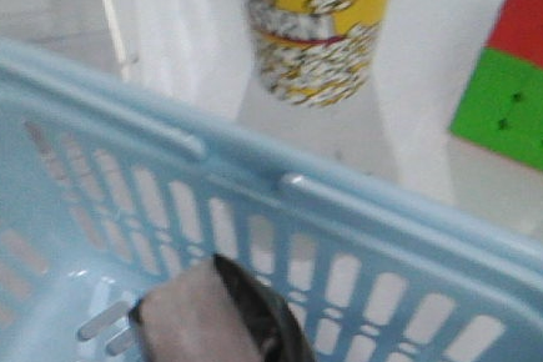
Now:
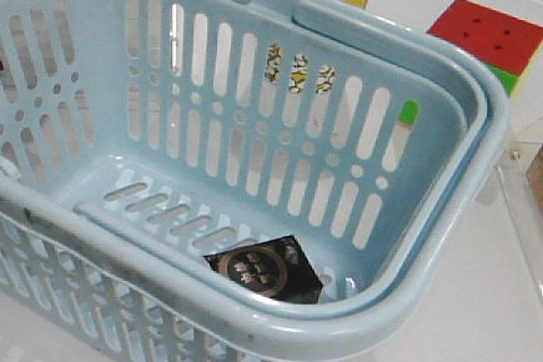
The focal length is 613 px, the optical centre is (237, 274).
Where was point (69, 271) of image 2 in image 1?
out of view
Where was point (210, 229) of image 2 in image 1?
out of view
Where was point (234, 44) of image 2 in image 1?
[198, 205]
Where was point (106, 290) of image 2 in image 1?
out of view
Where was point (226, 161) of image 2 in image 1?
hidden
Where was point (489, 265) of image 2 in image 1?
out of view
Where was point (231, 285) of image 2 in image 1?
out of view
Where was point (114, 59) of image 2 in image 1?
[40, 188]
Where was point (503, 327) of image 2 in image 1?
out of view
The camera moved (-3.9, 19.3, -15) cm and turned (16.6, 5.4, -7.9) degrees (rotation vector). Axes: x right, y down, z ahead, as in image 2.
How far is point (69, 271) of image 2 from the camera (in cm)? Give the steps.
Match in image 1: out of view, so can't triangulate
Depth ≈ 33.9 cm
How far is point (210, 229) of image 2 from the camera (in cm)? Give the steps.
Match in image 1: out of view, so can't triangulate
Depth ≈ 49.1 cm
